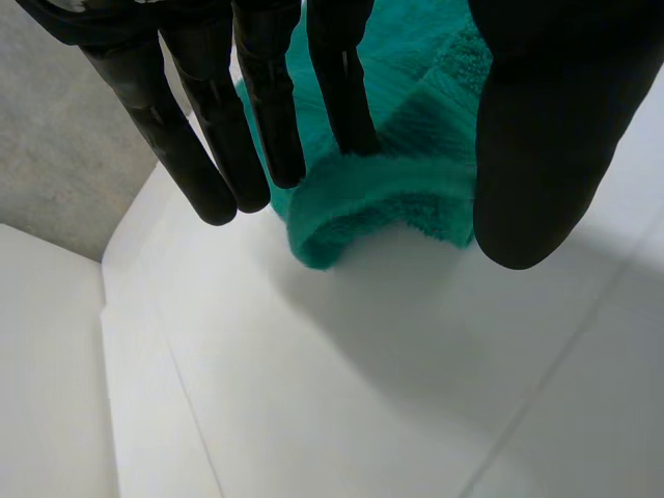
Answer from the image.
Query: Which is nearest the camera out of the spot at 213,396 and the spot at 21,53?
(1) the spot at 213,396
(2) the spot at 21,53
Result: 1
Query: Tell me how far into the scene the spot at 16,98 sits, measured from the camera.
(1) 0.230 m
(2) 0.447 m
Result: 2
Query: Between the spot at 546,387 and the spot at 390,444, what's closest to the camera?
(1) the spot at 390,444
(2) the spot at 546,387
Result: 2
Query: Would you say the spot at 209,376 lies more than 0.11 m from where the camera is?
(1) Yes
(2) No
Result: 1
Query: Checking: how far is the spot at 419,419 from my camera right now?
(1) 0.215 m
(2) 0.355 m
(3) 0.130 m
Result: 3
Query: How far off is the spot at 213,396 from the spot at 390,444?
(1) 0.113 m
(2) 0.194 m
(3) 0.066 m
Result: 1
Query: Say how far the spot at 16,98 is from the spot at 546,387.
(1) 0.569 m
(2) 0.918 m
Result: 1
